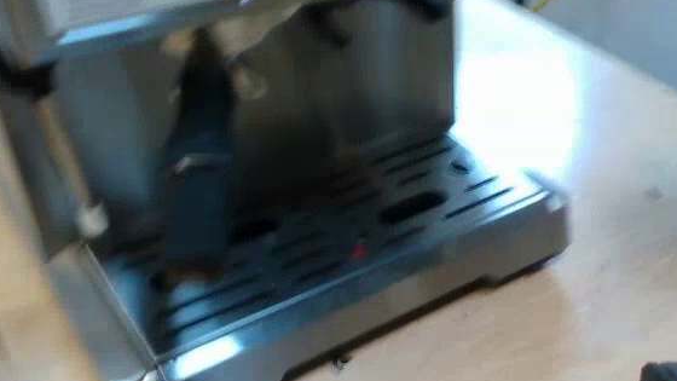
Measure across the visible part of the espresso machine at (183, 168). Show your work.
True size ≈ 30.5 cm
Edges: (27, 214), (454, 89)
Apparent size = sqrt((454 - 27)^2 + (214 - 89)^2) = 445 px
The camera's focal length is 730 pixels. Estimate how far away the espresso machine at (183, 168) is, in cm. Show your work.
Depth = focal length * true size / apparent size = 730 * 30.5 / 445 = 50.0 cm
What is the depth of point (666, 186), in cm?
61.2
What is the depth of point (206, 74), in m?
0.313
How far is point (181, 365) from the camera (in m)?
0.376
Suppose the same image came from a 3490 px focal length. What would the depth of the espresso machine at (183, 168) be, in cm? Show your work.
Depth = focal length * true size / apparent size = 3490 * 30.5 / 445 = 239.2 cm
